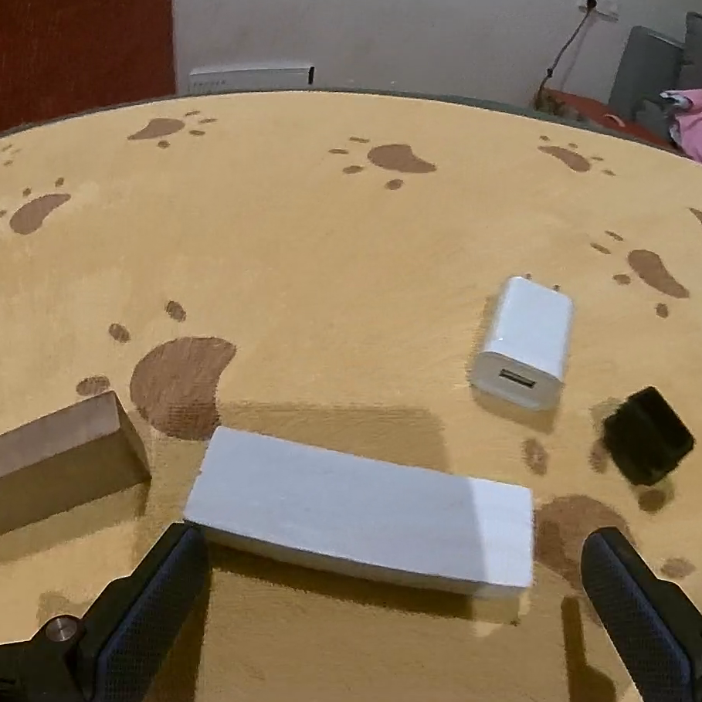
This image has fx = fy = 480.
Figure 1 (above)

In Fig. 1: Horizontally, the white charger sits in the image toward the right.
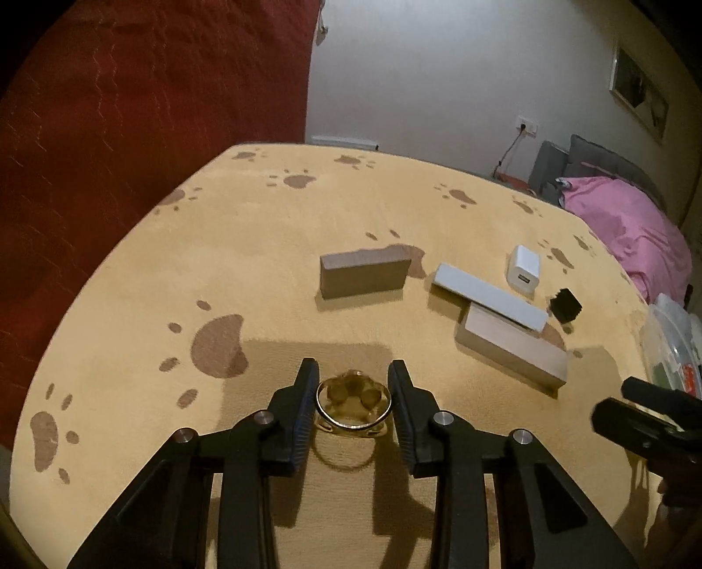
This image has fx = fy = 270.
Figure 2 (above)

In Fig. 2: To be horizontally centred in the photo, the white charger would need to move left.
